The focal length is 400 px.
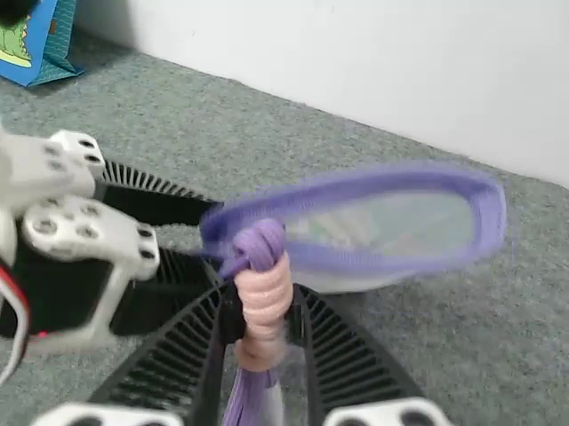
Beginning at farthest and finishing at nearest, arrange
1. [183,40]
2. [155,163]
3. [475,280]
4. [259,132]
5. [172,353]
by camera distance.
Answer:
[183,40], [259,132], [155,163], [475,280], [172,353]

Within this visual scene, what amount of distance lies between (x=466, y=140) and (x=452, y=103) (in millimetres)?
50

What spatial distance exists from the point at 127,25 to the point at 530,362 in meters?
0.640

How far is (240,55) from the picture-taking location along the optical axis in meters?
0.537

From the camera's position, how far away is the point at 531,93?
41.5 centimetres

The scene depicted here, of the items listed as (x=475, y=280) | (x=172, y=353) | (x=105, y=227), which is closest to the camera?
(x=172, y=353)

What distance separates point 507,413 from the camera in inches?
11.47

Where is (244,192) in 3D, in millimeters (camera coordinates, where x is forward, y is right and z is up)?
(423, -52, 23)

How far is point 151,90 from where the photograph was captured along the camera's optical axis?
0.540 meters

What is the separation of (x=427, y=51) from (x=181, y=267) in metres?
0.388

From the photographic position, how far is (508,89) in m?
0.422

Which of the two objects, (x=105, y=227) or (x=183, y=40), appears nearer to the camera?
(x=105, y=227)

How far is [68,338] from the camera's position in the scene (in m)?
0.129

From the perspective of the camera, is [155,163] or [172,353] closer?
[172,353]

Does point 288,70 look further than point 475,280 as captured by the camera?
Yes

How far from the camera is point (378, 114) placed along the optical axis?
50.4 centimetres

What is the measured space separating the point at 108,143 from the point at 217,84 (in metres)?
0.174

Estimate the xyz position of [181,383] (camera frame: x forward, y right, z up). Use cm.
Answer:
(8.3, -2.3, -3.5)

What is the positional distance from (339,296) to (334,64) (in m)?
0.289

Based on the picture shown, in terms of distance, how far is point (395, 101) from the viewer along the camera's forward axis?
19.06 inches

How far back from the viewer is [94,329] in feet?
0.432

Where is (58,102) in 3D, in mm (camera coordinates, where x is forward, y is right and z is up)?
(509, -298, 141)

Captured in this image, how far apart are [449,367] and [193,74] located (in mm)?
486
